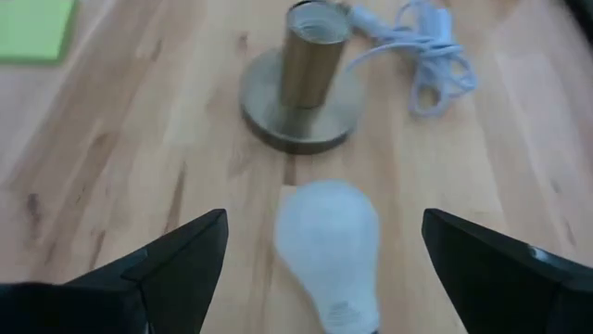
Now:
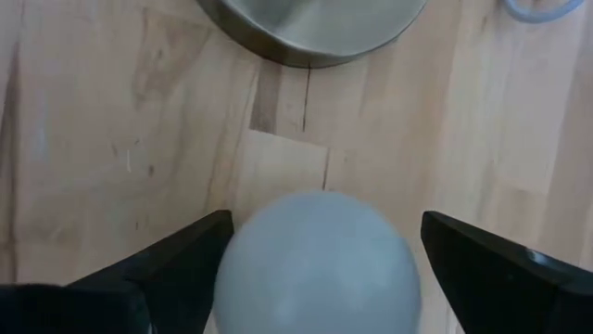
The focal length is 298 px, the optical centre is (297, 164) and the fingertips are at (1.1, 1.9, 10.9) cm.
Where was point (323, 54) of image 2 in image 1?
[314, 139]
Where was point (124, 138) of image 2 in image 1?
[222, 196]
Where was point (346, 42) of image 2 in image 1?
[325, 134]
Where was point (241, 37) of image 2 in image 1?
[275, 144]
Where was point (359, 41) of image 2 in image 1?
[331, 132]
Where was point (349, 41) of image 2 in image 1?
[327, 133]
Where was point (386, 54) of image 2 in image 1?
[351, 143]
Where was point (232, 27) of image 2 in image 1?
[270, 140]
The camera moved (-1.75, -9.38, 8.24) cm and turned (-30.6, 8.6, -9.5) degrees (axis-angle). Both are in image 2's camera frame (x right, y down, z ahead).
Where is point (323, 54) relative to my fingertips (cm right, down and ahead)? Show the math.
In image 1: (314, 139)
Lens distortion: small
Corrected for the turn = (314, 139) rotated by (30.6, -8.6, 9.5) degrees = (287, -47)
Parallax in y = -47 − 54 = -101 px
Pixels from centre = -47 − 164 = -211 px
Depth = (focal length × move down − pixels from centre × move ahead) / parallax = (298 × (-9.38) − (-211) × 8.24) / (-101) = (-2795.24 − (-1738.64)) / (-101) = -1056.6 / (-101) = 10.5 cm
Right of the camera = (x − centre x) × depth / focal length = (323 − 297) × 10.5 / 298 = 0.9 cm
Down from the camera = (y − centre y) × depth / focal length = (54 − 164) × 10.5 / 298 = -3.9 cm
Offset = (right, down, depth) − fingertips = (0.9, -3.9, 10.5) − (1.1, 1.9, 10.9) = (-0.2, -5.8, -0.4) cm
Between the fingers? no
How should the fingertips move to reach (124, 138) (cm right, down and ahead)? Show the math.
In image 1: (222, 196)
Lens distortion: small
Corrected for the turn = (222, 196) rotated by (30.6, -8.6, 9.5) degrees = (170, 6)
Parallax in y = 6 − 138 = -132 px
Pixels from centre = 6 − 164 = -158 px
Depth = (focal length × move down − pixels from centre × move ahead) / parallax = (298 × (-9.38) − (-158) × 8.24) / (-132) = (-2795.24 − (-1301.92)) / (-132) = -1493.32 / (-132) = 11.3 cm
Right of the camera = (x − centre x) × depth / focal length = (124 − 297) × 11.3 / 298 = -6.6 cm
Down from the camera = (y − centre y) × depth / focal length = (138 − 164) × 11.3 / 298 = -1.0 cm
Offset = (right, down, depth) − fingertips = (-6.6, -1.0, 11.3) − (1.1, 1.9, 10.9) = (-7.7, -2.9, 0.4) cm
Between the fingers? no
